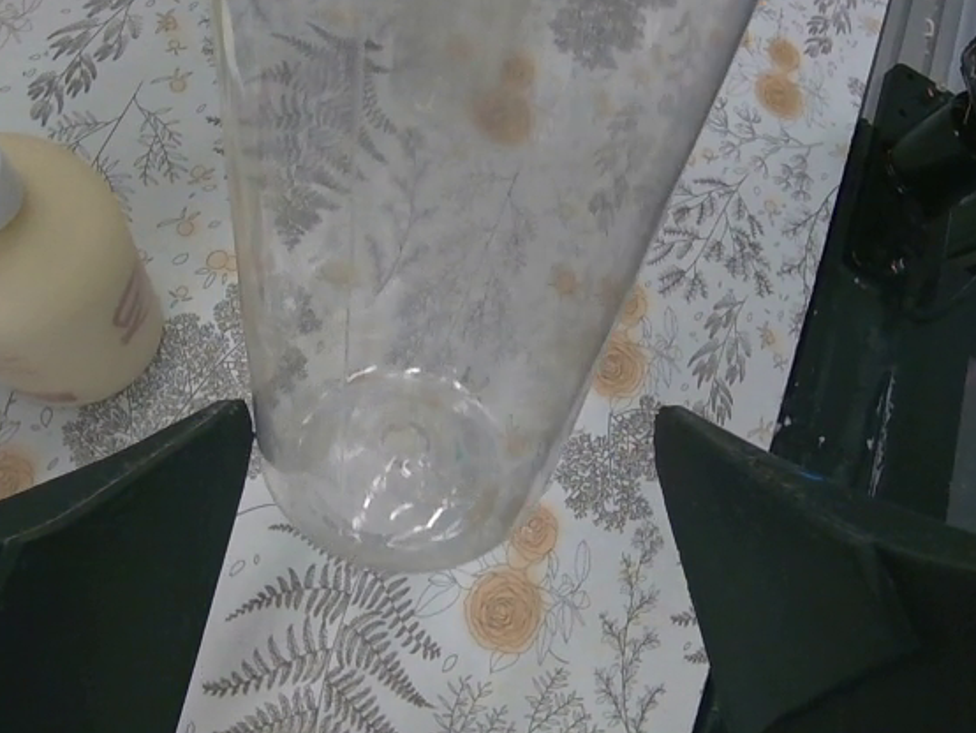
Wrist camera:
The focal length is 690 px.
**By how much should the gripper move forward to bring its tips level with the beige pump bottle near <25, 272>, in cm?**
7.0 centimetres

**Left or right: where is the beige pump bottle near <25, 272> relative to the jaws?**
left

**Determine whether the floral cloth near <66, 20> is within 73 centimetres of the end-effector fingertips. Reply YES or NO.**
YES

